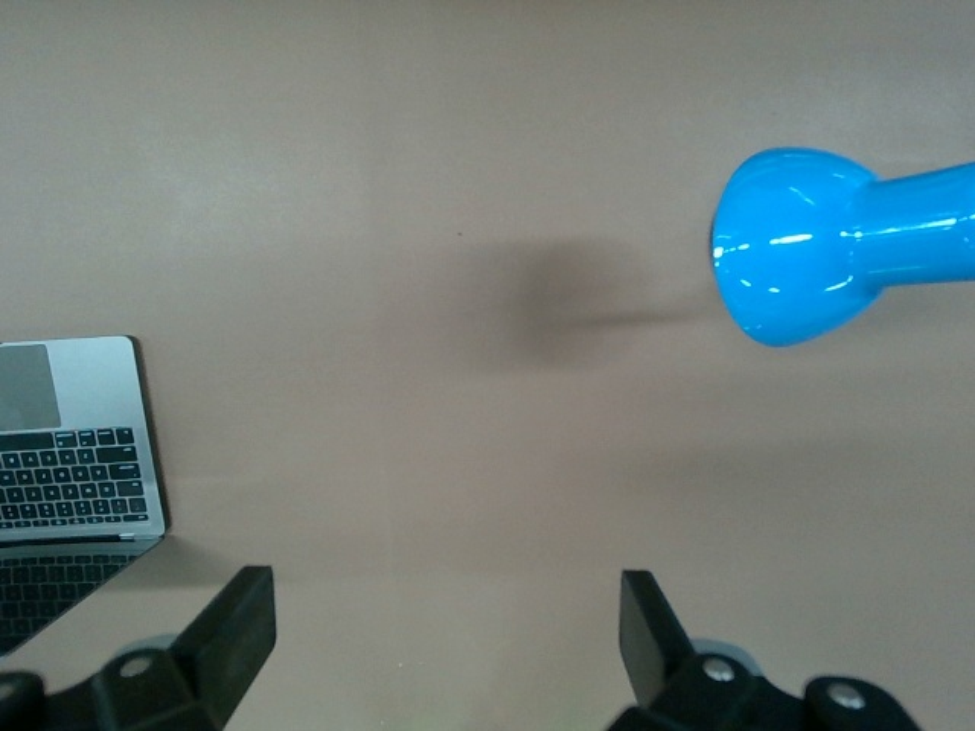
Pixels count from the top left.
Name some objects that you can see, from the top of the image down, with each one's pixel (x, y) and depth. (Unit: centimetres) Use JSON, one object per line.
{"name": "blue dumbbell", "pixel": [803, 241], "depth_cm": 31.2}
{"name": "silver laptop", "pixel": [81, 498], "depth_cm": 60.0}

